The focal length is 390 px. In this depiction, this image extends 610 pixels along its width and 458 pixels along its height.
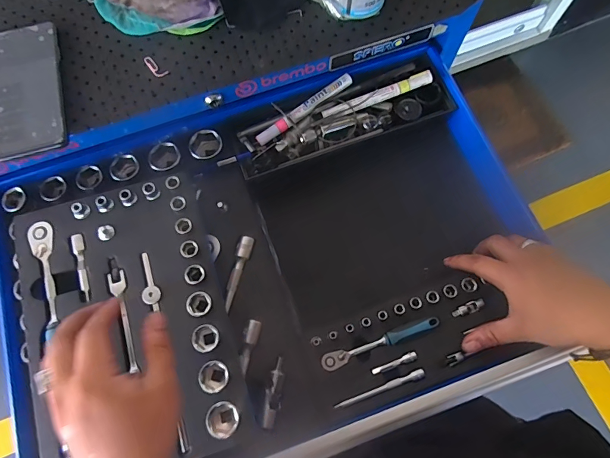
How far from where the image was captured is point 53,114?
404 millimetres

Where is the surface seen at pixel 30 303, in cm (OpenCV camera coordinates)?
(-27.6, 7.5, 38.6)

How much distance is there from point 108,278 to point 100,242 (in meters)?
0.04

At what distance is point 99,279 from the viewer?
15.72 inches

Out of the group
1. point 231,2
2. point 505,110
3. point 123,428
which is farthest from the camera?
point 505,110

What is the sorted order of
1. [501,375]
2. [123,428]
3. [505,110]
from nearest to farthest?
[123,428]
[501,375]
[505,110]

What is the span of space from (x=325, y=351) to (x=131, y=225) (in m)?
0.25

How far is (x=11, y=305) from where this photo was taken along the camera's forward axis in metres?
0.42

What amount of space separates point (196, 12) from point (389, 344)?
0.42m

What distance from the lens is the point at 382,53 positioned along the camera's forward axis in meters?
0.47

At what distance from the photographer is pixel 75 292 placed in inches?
15.72

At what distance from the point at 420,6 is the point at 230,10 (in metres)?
0.22

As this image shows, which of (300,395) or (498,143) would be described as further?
(498,143)

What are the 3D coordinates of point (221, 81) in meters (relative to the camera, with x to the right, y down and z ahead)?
(-0.093, -0.163, 0.430)

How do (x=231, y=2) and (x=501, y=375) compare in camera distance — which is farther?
(x=231, y=2)

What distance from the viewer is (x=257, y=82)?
0.45 meters

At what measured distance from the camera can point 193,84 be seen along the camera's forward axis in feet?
1.39

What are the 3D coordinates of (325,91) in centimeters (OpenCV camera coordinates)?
(2.6, -17.2, 49.0)

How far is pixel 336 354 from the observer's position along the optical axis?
1.349ft

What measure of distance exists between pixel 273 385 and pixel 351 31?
40.1cm

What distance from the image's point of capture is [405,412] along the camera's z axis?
40.0 cm

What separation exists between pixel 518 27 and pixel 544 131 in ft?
1.45

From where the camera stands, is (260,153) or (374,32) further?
(260,153)
